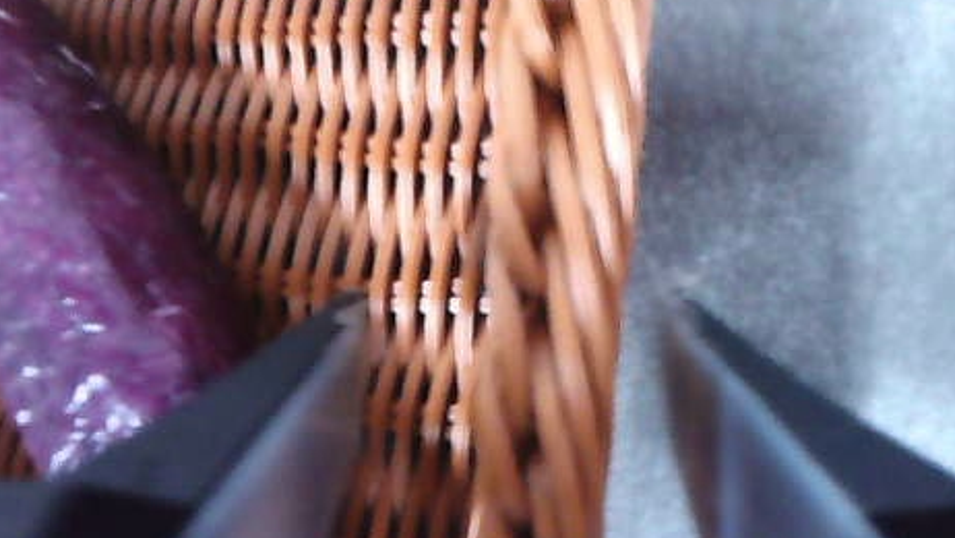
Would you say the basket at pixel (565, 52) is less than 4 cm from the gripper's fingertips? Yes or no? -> No.
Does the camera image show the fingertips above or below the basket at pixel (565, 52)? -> Below.
